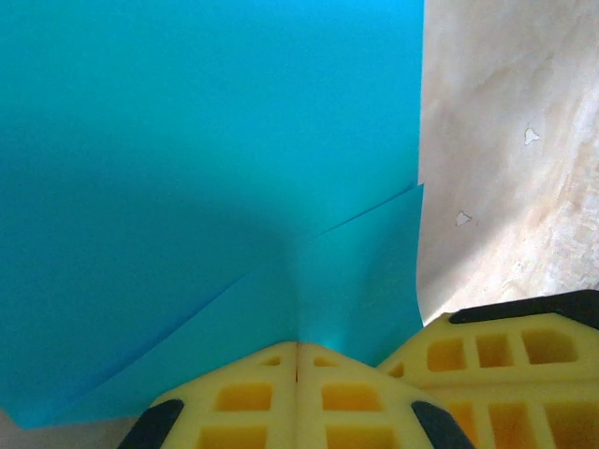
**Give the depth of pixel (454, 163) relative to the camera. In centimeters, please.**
~12 cm.

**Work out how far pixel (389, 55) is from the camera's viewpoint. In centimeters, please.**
~8 cm.

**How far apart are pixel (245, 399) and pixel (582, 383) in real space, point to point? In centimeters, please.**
~7 cm.

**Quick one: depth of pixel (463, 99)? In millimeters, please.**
~109 mm.

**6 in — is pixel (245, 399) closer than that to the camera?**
Yes.

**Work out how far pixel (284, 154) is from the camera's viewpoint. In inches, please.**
~3 in.

